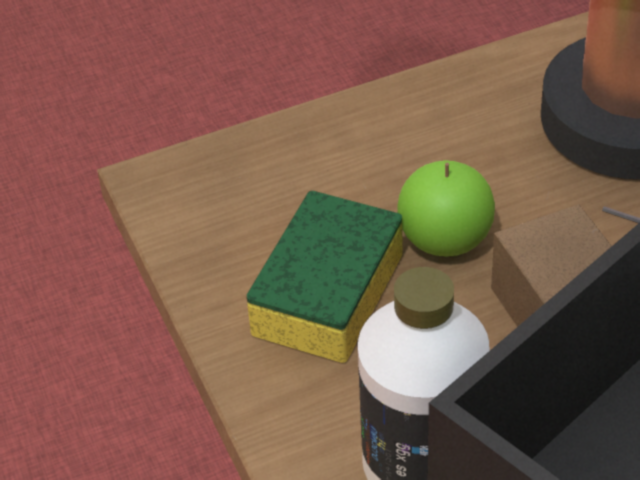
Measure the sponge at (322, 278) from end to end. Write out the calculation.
Real size ≈ 10.4 cm
Edge pixels: (287, 346), (361, 203)
Size in pixels = √((361 − 287)² + (346 − 203)²) = 161 px
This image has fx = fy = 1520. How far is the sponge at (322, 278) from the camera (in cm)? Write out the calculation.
Distance from the camera = focal length × real size / size in pixels = 1520 × 10.4 / 161 = 98.2 cm
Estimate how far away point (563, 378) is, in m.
0.822
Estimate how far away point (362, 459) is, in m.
0.854
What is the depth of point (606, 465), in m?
0.844
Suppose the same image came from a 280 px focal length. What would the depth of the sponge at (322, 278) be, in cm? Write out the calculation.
Distance from the camera = focal length × real size / size in pixels = 280 × 10.4 / 161 = 18.1 cm
